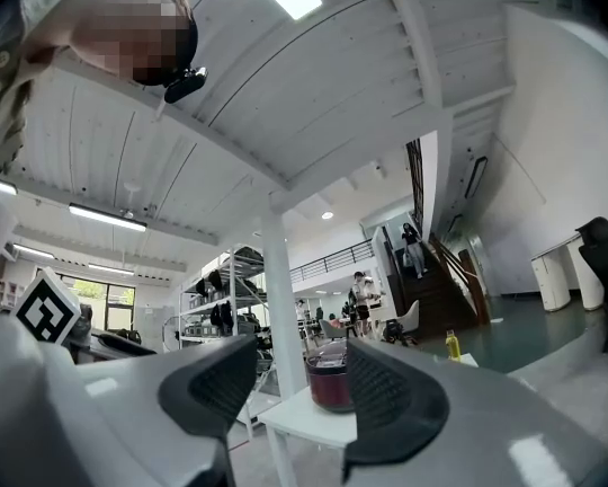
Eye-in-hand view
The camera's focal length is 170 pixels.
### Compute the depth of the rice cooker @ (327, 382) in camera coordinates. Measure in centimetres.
43.8cm

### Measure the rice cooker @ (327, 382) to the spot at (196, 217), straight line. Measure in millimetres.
2909mm

